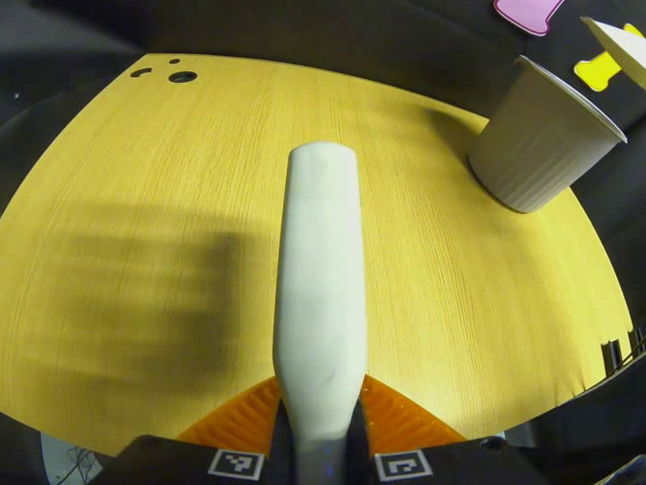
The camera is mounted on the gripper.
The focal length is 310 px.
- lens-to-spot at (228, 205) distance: 330 millimetres
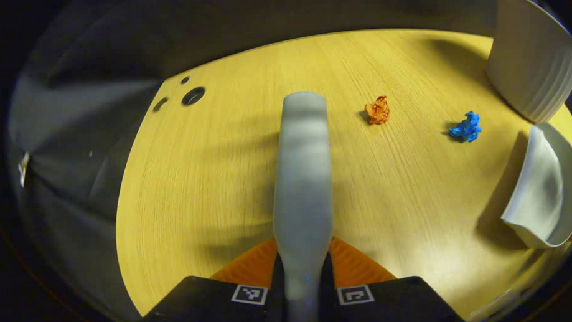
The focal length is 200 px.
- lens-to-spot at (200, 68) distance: 384 millimetres
